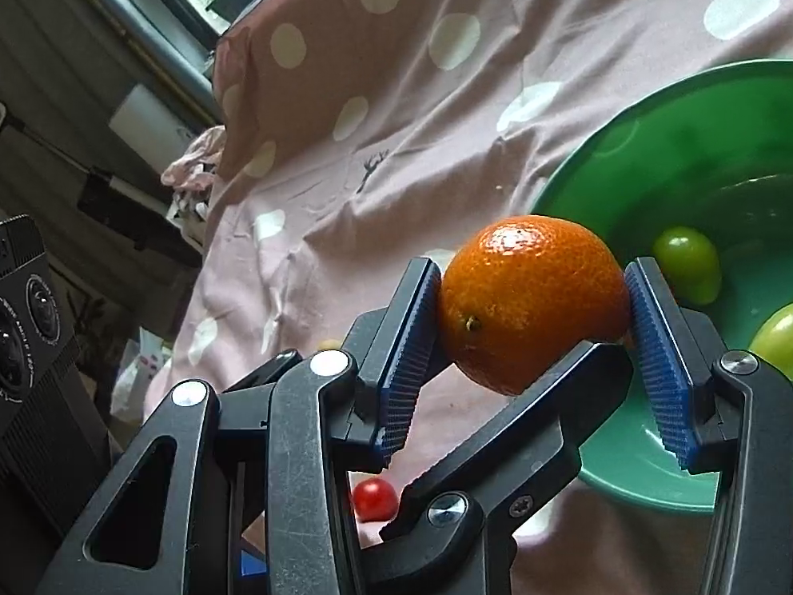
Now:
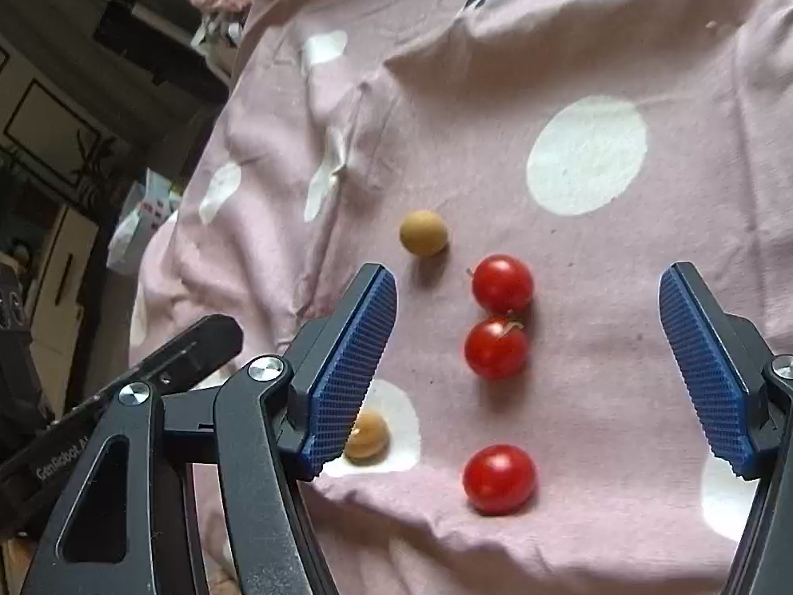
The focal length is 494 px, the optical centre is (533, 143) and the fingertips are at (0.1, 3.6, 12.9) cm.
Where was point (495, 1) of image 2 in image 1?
[370, 186]
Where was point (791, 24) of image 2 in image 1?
[535, 182]
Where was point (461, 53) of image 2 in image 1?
[349, 228]
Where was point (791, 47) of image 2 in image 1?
[531, 201]
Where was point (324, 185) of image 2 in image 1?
[270, 329]
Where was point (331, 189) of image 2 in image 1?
[274, 331]
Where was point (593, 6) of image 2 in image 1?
[425, 186]
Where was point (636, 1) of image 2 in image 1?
[450, 178]
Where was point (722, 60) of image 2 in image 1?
[505, 213]
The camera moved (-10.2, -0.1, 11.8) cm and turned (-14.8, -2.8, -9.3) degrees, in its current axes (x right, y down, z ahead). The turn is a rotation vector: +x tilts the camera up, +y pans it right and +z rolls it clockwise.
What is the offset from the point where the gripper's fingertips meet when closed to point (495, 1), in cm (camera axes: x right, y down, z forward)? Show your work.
In image 1: (370, 186)
Lens distortion: too large to triangulate
Depth by eye ~ 32.8 cm
Right of the camera ~ -2.6 cm
Down from the camera ~ -9.7 cm
Offset = (right, down, depth) - fingertips = (-2.6, -9.7, 32.8) - (0.1, 3.6, 12.9) = (-2.7, -13.3, 19.9) cm
Would the fingertips close on that exact spot? no
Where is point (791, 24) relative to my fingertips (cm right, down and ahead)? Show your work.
In image 1: (535, 182)
Lens distortion: too large to triangulate
Depth by eye ~ 20.5 cm
Right of the camera ~ 12.2 cm
Down from the camera ~ -5.6 cm
Offset = (right, down, depth) - fingertips = (12.2, -5.6, 20.5) - (0.1, 3.6, 12.9) = (12.1, -9.2, 7.6) cm
Would the fingertips close on that exact spot? no
